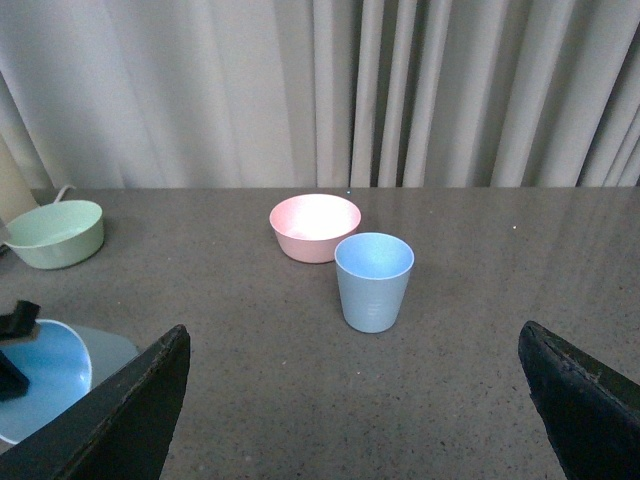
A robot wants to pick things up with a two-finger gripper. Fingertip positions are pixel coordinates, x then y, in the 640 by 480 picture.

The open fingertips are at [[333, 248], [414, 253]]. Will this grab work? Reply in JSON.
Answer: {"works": false, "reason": "slips"}

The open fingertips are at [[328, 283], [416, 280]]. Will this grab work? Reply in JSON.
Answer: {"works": true}

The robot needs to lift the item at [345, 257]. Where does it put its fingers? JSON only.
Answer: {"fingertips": [[327, 272], [417, 280]]}

